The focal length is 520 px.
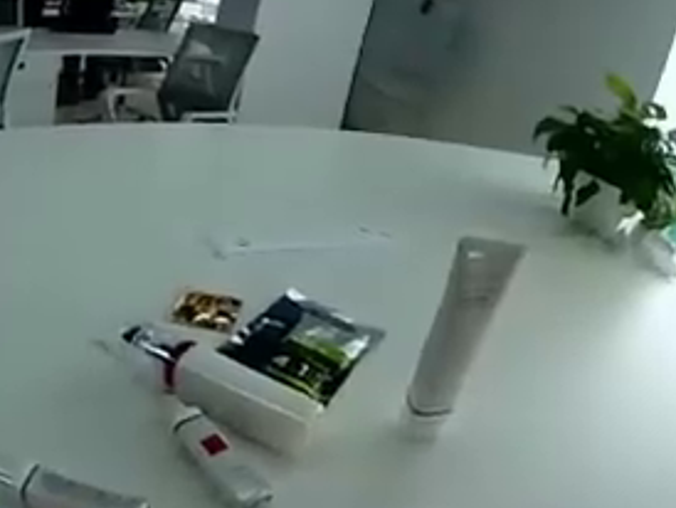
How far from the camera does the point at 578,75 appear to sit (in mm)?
2549

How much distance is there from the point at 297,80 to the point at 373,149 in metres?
1.976

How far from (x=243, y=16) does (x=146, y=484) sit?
2960 mm

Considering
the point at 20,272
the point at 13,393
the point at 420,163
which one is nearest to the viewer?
the point at 13,393

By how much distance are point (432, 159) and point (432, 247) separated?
23.06 inches

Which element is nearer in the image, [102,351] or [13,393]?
[13,393]

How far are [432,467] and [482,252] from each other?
18.0 centimetres

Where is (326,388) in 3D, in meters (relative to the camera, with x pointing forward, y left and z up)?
(0.446, 0.010, -0.117)

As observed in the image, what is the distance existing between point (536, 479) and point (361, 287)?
312mm

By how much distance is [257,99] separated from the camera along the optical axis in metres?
2.961

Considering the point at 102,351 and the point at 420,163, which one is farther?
the point at 420,163

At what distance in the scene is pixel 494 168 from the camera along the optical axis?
1394 mm

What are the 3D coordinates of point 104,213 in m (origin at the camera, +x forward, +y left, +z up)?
(0.660, 0.317, 0.061)

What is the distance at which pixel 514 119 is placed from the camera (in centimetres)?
292.9

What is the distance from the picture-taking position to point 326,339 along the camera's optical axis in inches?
20.15

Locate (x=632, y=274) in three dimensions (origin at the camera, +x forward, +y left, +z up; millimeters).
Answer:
(939, -598, -29)

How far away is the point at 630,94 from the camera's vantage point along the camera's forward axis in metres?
1.037

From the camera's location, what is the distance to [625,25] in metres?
2.275

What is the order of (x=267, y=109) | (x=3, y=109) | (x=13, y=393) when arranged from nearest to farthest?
(x=13, y=393) → (x=3, y=109) → (x=267, y=109)

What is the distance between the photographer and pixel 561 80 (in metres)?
2.643

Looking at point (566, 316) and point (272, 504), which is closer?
point (272, 504)

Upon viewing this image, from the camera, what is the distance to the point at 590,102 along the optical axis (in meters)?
2.508

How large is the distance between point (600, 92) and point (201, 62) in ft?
6.634
